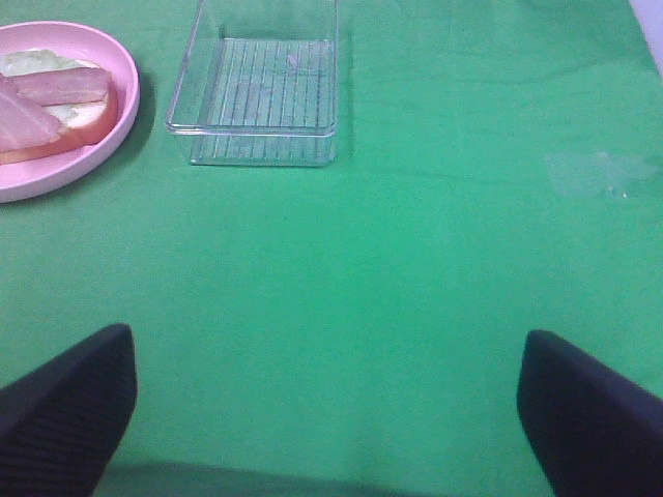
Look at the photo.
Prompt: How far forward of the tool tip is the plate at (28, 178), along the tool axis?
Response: About 31 cm along the axis.

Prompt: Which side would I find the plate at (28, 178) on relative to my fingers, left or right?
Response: Going by the photo, left.

